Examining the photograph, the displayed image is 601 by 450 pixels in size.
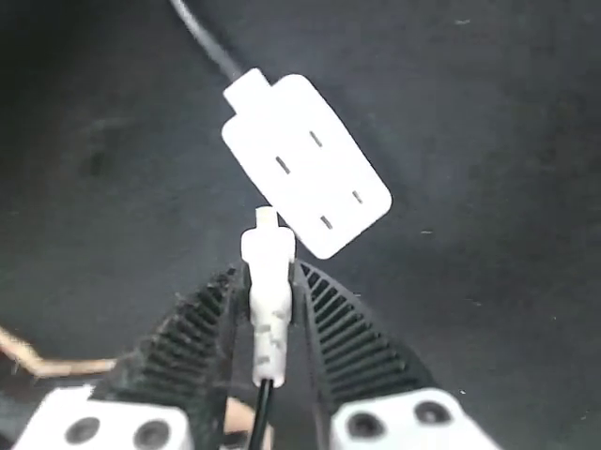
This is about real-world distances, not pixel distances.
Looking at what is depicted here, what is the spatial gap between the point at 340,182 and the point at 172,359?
7.8cm

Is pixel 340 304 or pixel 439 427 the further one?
pixel 340 304

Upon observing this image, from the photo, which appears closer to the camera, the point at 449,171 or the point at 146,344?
the point at 146,344

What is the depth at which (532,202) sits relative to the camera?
5.75 inches

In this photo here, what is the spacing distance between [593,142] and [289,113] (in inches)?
3.88

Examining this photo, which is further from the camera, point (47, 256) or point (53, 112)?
point (47, 256)

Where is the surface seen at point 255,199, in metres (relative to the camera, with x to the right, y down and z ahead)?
(-0.013, -0.007, 0.145)

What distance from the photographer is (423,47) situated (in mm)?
126

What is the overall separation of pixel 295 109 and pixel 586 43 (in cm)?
8.8

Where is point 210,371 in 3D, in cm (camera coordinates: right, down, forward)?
(-1.7, 3.2, 8.9)

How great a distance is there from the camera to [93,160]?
14.0 centimetres

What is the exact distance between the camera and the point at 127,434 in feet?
0.23

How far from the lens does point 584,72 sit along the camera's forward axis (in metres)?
0.13

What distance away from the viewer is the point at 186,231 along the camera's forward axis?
5.91 inches

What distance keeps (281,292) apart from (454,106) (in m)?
0.08

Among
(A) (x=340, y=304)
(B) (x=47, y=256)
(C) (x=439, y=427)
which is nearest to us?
(C) (x=439, y=427)

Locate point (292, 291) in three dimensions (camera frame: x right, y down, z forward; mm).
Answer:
(-1, 21, 125)

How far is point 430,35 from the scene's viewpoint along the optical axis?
0.12 metres

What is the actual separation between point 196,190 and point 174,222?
15 millimetres

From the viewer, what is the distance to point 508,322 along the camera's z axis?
0.17 metres

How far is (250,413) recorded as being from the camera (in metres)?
0.18

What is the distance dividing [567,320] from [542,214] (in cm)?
4.9

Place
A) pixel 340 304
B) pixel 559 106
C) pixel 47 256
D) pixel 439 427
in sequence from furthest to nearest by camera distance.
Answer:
pixel 47 256 > pixel 559 106 > pixel 340 304 > pixel 439 427
